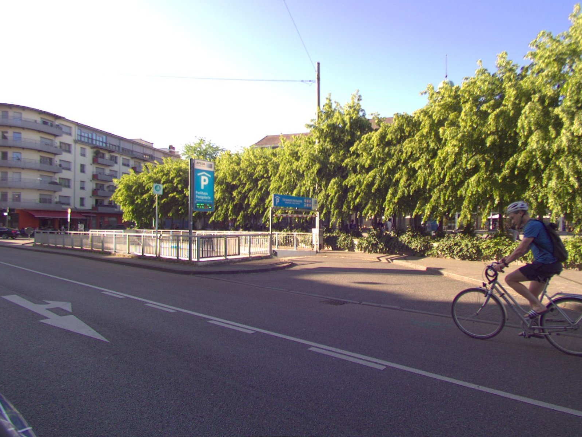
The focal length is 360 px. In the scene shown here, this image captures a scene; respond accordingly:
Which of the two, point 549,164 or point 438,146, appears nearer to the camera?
point 549,164

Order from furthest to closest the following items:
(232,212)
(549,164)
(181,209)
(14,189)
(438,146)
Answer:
1. (14,189)
2. (181,209)
3. (232,212)
4. (438,146)
5. (549,164)

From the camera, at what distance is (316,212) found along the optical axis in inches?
821

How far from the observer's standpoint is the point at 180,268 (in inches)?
511

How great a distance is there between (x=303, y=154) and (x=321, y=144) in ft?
7.04

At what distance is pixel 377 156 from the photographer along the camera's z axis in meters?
17.5

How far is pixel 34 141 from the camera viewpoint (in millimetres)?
52988

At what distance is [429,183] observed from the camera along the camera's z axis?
48.7ft

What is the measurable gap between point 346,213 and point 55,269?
1297 centimetres

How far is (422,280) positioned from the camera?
413 inches

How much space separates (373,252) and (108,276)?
39.5 feet

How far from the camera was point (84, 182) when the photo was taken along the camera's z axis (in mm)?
61914

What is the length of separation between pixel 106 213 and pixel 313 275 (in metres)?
63.3

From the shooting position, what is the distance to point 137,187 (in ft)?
113

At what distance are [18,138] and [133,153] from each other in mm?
23239

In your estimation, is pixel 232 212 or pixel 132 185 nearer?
pixel 232 212

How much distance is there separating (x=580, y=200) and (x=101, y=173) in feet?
231

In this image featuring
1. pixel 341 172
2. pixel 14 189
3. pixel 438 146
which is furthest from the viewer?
pixel 14 189

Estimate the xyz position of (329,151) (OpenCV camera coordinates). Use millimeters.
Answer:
(2224, -3781, 21165)

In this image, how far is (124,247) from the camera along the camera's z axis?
1686 cm

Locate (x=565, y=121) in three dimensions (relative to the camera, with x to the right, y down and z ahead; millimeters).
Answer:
(8395, -2878, 11294)

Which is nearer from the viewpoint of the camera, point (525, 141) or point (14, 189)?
point (525, 141)

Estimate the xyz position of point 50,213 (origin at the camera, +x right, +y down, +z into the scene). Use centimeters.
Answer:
(-3681, -66, 5485)
